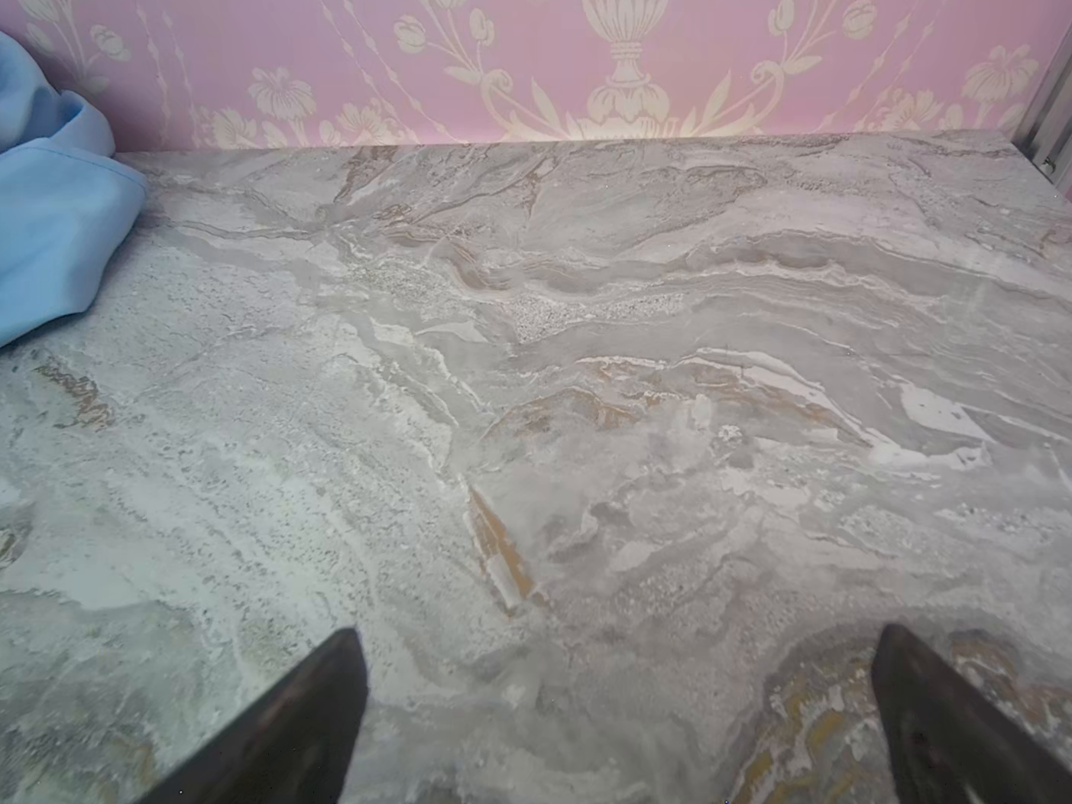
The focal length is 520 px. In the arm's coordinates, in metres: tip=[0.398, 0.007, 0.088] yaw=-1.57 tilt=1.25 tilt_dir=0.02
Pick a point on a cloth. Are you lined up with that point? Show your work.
Cloth: at (1, 231)
Spot straight below the gripper: (618, 748)
Gap right in the image: about -0.321 m
Gap up in the image: about 0.207 m
Image right, in the arm's axes = (cos(yaw), sin(yaw)) = (cos(-1.57), sin(-1.57)) = (0.001, -1.000)
Image up, in the arm's axes = (-sin(yaw), cos(yaw)) = (1.000, 0.001)
Move = gap right * image right + gap up * image up = -0.321 * (0.001, -1.000) + 0.207 * (1.000, 0.001) = (0.207, 0.321) m
Target = tip + move = (0.398, 0.007) + (0.207, 0.321) = (0.605, 0.328) m
Length of the move = sqrt(0.207^2 + 0.321^2) = 0.382 m
Lined up (within 0.02 m)? 0.382 >= 0.02, so no
